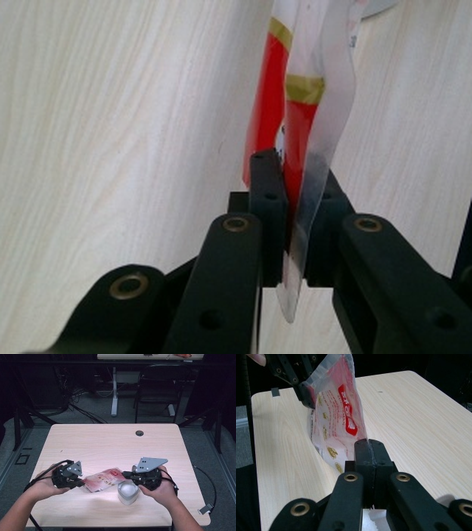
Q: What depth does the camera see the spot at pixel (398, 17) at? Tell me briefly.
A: Around 0.229 metres.
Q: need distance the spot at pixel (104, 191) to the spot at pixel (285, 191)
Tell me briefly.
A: Estimated: 0.191 metres.
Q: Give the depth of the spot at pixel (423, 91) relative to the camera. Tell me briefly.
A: Roughly 0.220 metres.
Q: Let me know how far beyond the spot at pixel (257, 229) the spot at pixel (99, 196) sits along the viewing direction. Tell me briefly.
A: It's 0.173 metres farther away.
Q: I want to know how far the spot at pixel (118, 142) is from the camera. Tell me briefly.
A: I'd estimate 0.251 metres.
